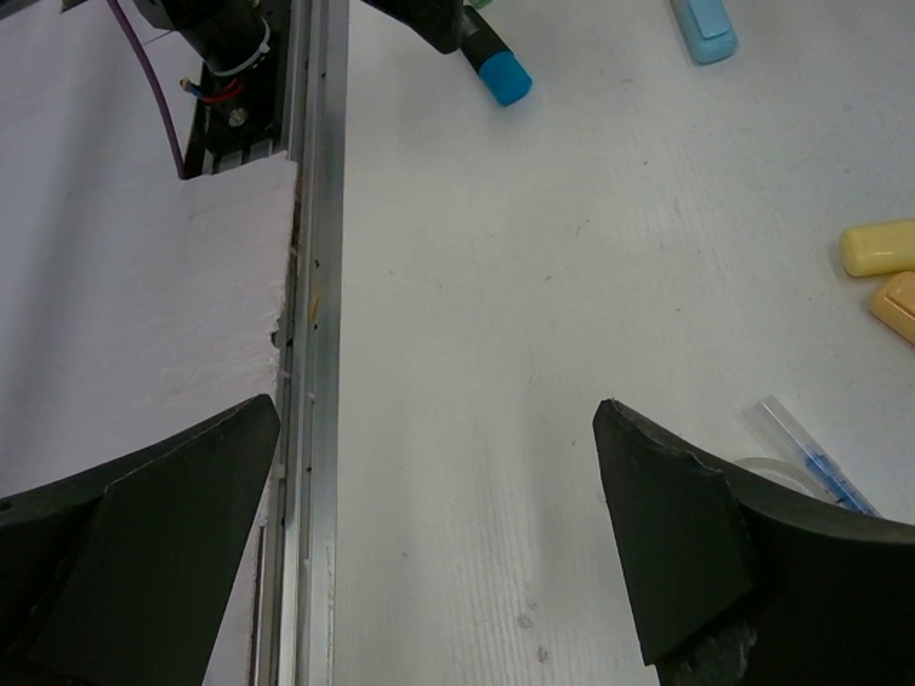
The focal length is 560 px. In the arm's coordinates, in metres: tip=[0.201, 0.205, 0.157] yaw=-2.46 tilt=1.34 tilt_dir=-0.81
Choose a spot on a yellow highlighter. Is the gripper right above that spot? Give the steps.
Yellow highlighter: at (875, 249)
Spot straight below the gripper: (537, 504)
Offset right in the image ~ 0.162 m
Offset up in the image ~ 0.099 m
Image right, in the arm's axes = (cos(yaw), sin(yaw)) = (cos(-2.46), sin(-2.46)) = (-0.777, -0.630)
Image up, in the arm's axes = (-sin(yaw), cos(yaw)) = (0.630, -0.777)
Move = offset right * image right + offset up * image up = 0.162 * (-0.777, -0.630) + 0.099 * (0.630, -0.777) = (-0.064, -0.179) m
New position = tip + move = (0.201, 0.205) + (-0.064, -0.179) = (0.137, 0.026) m
Length of the move = sqrt((-0.064)**2 + (-0.179)**2) = 0.190 m
Lined up (within 0.02 m)? 0.190 >= 0.02, so no
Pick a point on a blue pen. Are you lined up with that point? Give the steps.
Blue pen: at (779, 425)
Spot straight below the gripper: (537, 504)
Offset right in the image ~ 0.112 m
Offset up in the image ~ 0.028 m
Image right, in the arm's axes = (cos(yaw), sin(yaw)) = (cos(-2.46), sin(-2.46)) = (-0.777, -0.630)
Image up, in the arm's axes = (-sin(yaw), cos(yaw)) = (0.630, -0.777)
Move = offset right * image right + offset up * image up = 0.112 * (-0.777, -0.630) + 0.028 * (0.630, -0.777) = (-0.069, -0.092) m
New position = tip + move = (0.201, 0.205) + (-0.069, -0.092) = (0.132, 0.113) m
Length of the move = sqrt((-0.069)**2 + (-0.092)**2) = 0.115 m
Lined up (within 0.02 m)? 0.115 >= 0.02, so no
